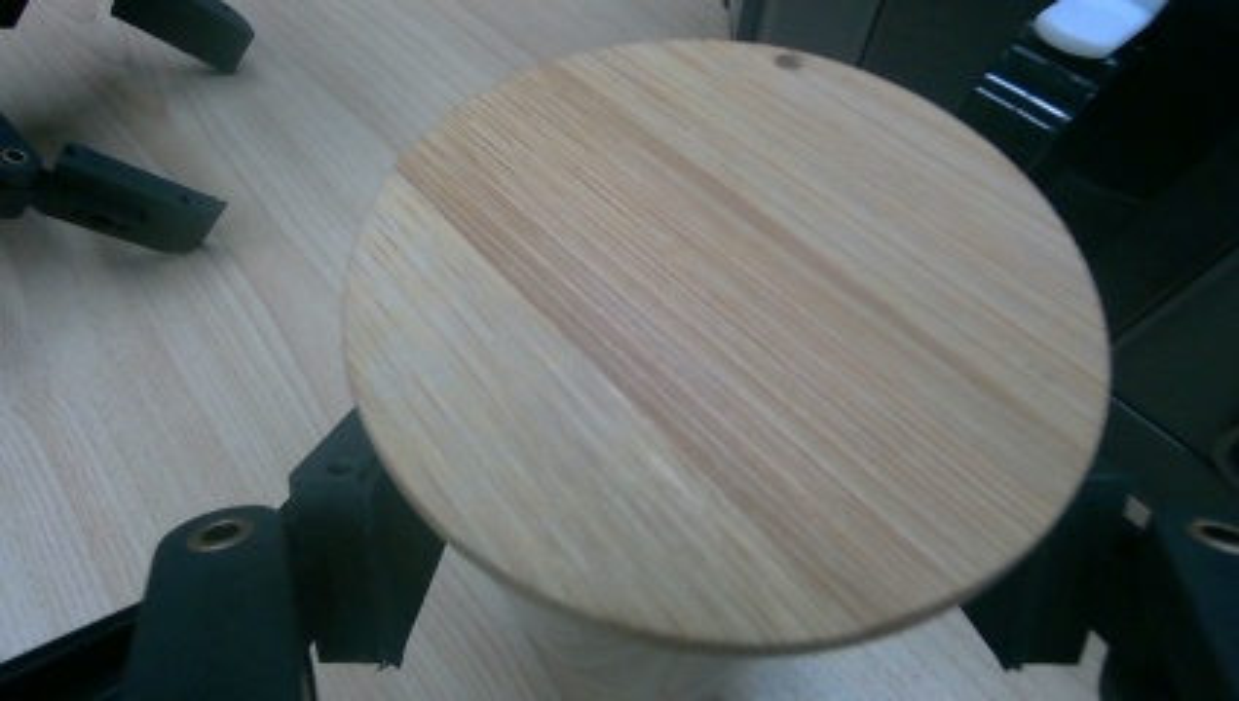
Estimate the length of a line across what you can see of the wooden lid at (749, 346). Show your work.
Actual span ≈ 7.5 cm
Edge pixels: (345, 296), (1104, 391)
Span in the image = √((1104 - 345)² + (391 - 296)²) = 765 px
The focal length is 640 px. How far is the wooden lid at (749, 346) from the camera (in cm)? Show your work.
Distance from the camera = focal length × actual span / span in the image = 640 × 7.5 / 765 = 6.3 cm
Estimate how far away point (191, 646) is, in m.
0.051
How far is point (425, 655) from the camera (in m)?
0.126
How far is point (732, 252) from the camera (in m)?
0.068
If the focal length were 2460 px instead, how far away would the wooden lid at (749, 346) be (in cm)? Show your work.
Distance from the camera = focal length × actual span / span in the image = 2460 × 7.5 / 765 = 24.1 cm
